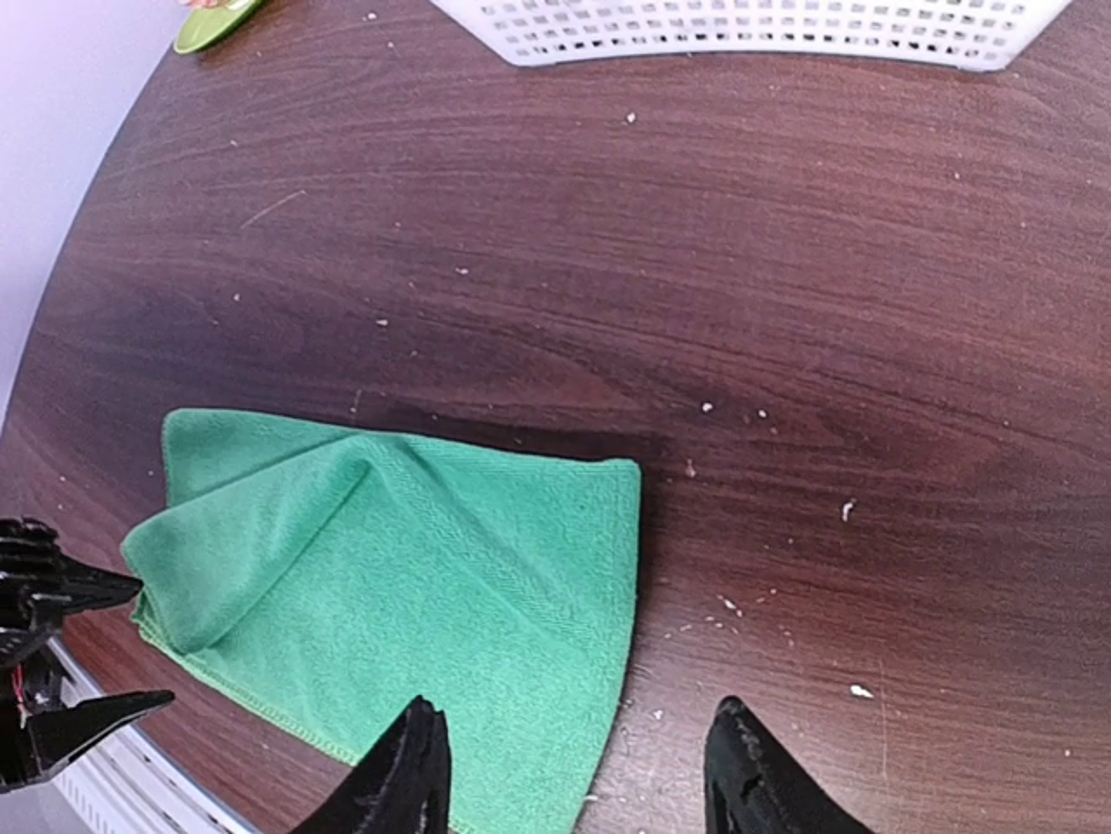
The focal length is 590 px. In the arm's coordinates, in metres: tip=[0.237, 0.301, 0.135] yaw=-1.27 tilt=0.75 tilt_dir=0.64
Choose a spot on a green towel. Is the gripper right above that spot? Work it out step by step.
Green towel: pixel (337, 574)
Spot straight below the gripper: (672, 647)
Gap right in the image ~ -0.145 m
Gap up in the image ~ 0.027 m
Image right, in the arm's axes = (cos(yaw), sin(yaw)) = (cos(-1.27), sin(-1.27)) = (0.296, -0.955)
Image up, in the arm's axes = (-sin(yaw), cos(yaw)) = (0.955, 0.296)
Move = gap right * image right + gap up * image up = -0.145 * (0.296, -0.955) + 0.027 * (0.955, 0.296) = (-0.017, 0.146) m
Target = tip + move = (0.237, 0.301) + (-0.017, 0.146) = (0.220, 0.447) m
Length of the move = sqrt((-0.017)**2 + 0.146**2) = 0.147 m
Lined up (within 0.02 m)? 0.147 >= 0.02, so no
